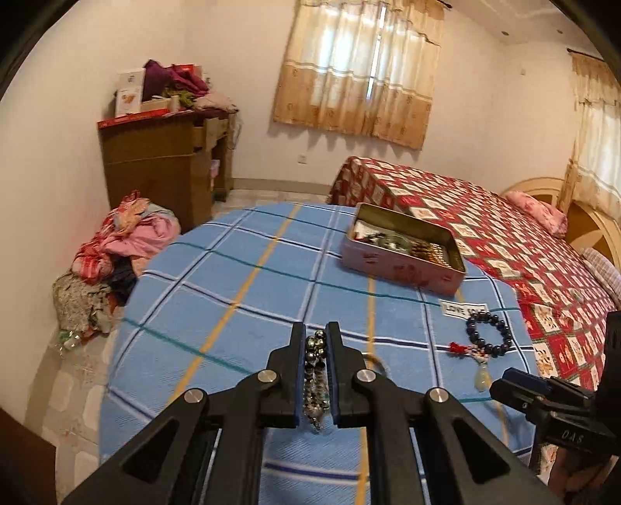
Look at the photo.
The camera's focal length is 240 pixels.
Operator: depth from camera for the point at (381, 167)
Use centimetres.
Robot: about 116.5 cm
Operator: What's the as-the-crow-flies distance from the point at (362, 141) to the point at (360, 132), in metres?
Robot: about 0.127 m
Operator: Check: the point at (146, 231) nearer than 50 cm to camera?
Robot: no
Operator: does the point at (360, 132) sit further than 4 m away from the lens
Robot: no
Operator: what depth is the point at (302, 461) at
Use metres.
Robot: about 0.132 m
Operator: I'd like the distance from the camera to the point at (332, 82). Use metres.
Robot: about 1.628 m
